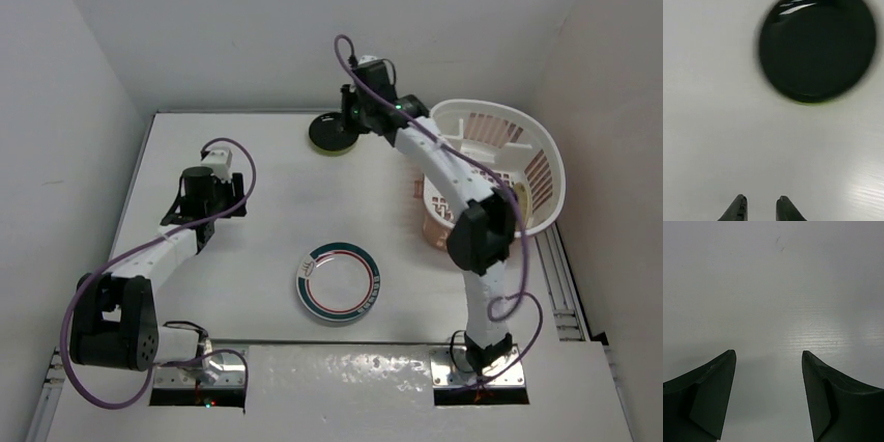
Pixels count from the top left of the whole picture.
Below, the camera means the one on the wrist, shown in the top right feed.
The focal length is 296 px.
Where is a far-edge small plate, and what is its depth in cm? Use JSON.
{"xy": [817, 41], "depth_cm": 35.3}
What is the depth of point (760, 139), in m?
0.38
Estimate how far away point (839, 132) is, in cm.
35.9
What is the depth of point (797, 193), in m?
0.37
